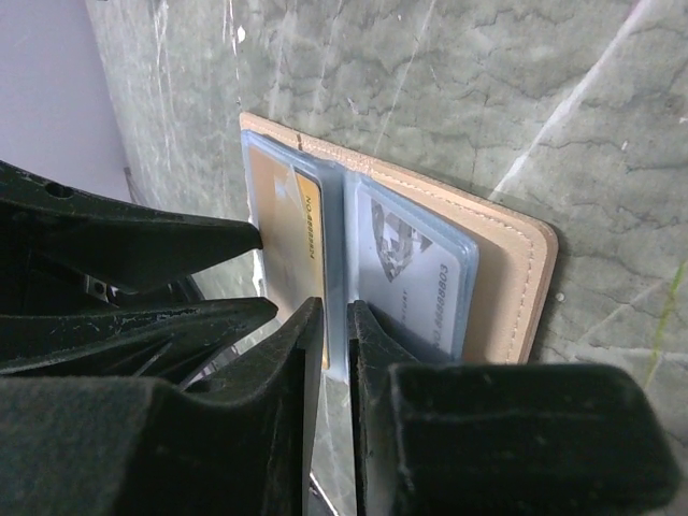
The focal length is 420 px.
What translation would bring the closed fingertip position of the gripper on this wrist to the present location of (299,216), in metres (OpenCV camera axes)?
(-0.016, -0.031, 0.006)

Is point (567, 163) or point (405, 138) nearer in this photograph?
point (567, 163)

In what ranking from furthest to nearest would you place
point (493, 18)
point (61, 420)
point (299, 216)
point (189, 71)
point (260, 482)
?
1. point (189, 71)
2. point (299, 216)
3. point (493, 18)
4. point (260, 482)
5. point (61, 420)

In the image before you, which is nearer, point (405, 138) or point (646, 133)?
point (646, 133)

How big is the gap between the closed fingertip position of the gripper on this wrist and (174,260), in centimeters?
8.7

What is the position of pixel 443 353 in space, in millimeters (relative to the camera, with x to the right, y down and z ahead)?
(24, 26, 111)

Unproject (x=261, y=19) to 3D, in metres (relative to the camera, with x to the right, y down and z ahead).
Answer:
(-0.035, -0.091, 0.162)

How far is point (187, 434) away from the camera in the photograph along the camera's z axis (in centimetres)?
3.6

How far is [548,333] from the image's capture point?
93 mm

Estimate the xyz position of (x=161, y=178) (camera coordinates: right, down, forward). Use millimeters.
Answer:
(-198, -79, 439)

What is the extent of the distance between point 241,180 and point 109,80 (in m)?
0.466

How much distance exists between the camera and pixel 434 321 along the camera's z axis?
0.111 meters

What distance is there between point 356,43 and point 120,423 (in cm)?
11.5

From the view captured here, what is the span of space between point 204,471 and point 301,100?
0.450ft

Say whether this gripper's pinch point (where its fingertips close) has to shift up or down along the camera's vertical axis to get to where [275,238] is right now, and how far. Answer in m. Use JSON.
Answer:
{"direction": "up", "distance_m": 0.024}

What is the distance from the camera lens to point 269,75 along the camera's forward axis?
170mm

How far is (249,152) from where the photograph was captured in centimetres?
18.2

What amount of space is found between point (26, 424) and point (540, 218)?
0.086 m

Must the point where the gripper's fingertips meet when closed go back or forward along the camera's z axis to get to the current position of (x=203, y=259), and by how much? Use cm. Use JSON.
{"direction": "forward", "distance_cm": 4.5}

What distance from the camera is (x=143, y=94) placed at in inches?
15.53

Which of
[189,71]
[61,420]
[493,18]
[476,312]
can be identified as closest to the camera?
[61,420]

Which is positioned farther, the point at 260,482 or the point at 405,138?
the point at 405,138

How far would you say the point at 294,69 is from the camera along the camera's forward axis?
0.498ft

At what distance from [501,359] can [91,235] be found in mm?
157

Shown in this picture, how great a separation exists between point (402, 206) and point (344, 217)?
0.112 feet

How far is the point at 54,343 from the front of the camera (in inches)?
5.48

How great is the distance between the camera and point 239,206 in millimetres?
249
